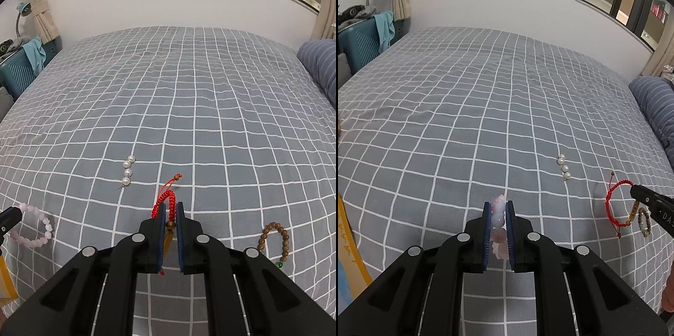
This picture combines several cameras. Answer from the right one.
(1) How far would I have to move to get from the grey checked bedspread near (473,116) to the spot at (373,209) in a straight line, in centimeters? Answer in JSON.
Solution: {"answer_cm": 24}
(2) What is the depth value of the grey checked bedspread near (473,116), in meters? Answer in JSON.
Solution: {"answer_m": 0.29}
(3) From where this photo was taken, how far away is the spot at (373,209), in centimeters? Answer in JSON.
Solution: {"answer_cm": 15}
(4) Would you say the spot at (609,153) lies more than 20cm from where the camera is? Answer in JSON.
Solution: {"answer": true}
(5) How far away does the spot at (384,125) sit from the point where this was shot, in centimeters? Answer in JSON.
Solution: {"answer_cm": 24}
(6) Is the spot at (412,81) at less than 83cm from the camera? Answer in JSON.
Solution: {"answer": true}
